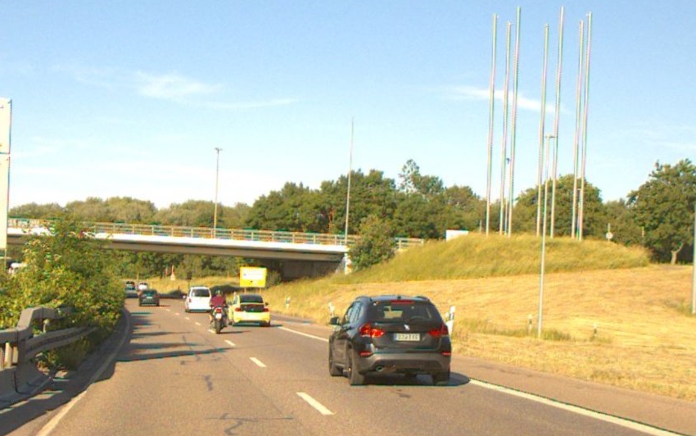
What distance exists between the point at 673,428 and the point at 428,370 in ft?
24.6

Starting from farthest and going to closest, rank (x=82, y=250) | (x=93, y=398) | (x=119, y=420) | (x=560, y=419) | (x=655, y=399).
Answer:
(x=82, y=250) → (x=655, y=399) → (x=93, y=398) → (x=560, y=419) → (x=119, y=420)

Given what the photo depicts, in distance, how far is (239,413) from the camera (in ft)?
56.1

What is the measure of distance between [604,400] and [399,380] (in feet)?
16.7

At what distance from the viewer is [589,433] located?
15085mm

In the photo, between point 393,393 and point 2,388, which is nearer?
point 2,388

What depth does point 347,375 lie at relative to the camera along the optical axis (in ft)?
83.2

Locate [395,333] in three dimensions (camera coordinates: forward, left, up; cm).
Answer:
(2224, -78, -184)

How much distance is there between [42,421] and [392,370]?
28.3ft

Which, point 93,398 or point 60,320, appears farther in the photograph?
point 60,320

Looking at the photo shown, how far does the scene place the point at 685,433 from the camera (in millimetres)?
15189

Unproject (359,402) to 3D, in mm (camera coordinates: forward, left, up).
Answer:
(19021, -153, -2532)

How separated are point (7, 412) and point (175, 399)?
11.7ft

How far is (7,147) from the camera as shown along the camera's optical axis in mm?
25109

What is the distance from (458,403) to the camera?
19035 mm

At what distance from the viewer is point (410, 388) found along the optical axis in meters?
21.8

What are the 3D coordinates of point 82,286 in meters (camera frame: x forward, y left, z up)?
(34.02, 6.92, -1.69)

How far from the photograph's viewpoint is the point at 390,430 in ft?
49.6

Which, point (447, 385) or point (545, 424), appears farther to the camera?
point (447, 385)

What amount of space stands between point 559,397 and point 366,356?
3485 millimetres

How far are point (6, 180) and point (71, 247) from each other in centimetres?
926

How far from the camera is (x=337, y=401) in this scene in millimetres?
19394

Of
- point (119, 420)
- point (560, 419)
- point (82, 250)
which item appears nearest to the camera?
point (119, 420)
